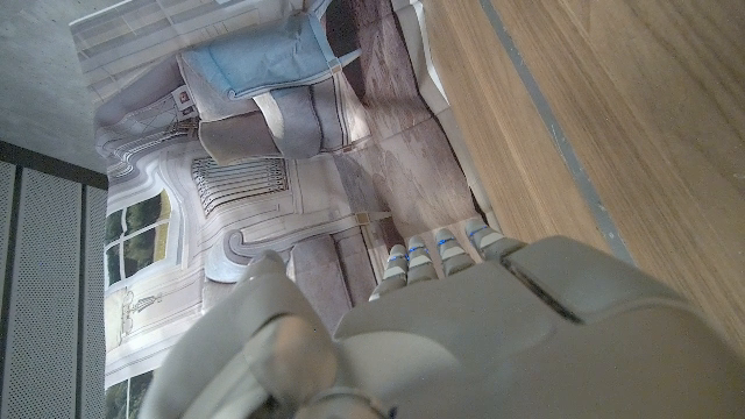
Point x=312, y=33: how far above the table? 9 in
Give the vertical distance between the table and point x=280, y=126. 15 in
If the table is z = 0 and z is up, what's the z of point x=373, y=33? 4 in
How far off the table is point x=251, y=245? 17 in
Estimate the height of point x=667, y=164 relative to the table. 0 in
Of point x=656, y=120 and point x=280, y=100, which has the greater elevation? point x=280, y=100
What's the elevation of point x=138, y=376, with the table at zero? 28 in
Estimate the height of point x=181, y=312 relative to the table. 24 in
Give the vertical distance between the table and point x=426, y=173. 4 in
